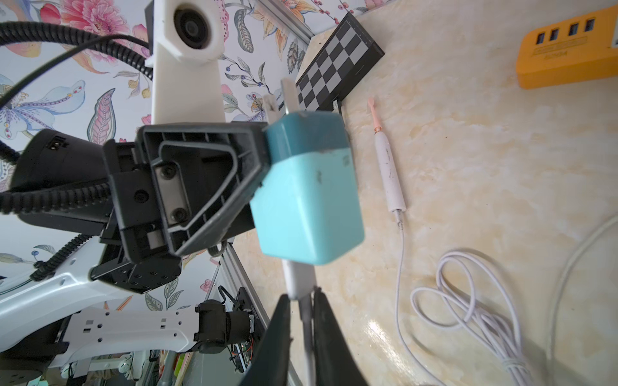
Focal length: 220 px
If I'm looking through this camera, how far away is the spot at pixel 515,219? about 9.0 inches
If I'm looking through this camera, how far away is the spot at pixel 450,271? about 10.2 inches
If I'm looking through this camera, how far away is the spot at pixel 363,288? about 13.3 inches
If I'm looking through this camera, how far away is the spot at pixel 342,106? about 19.2 inches
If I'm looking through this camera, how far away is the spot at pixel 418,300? about 10.9 inches
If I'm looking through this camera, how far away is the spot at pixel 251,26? about 25.6 inches
